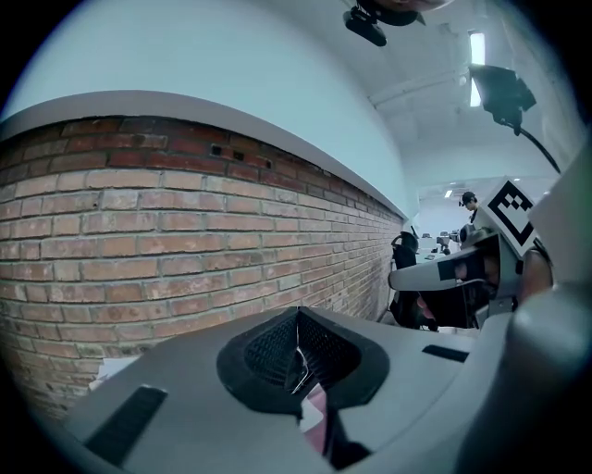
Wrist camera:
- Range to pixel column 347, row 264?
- About 85.4 centimetres from the camera.
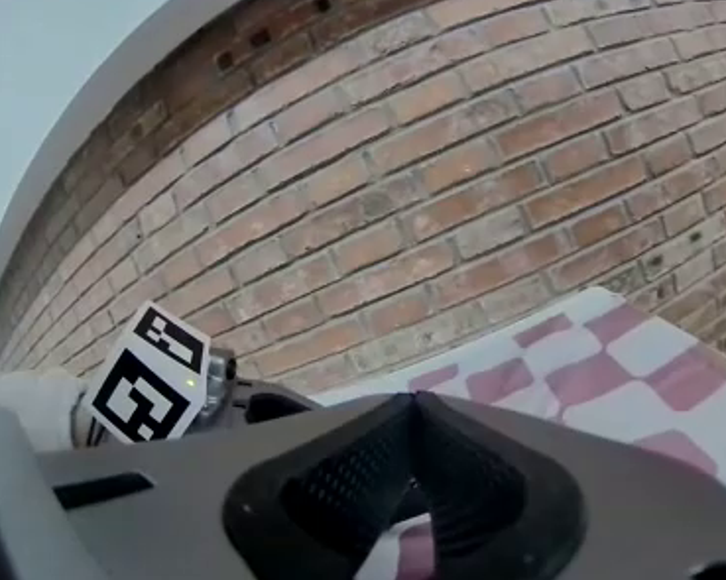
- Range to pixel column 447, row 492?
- About 8.1 centimetres from the camera.
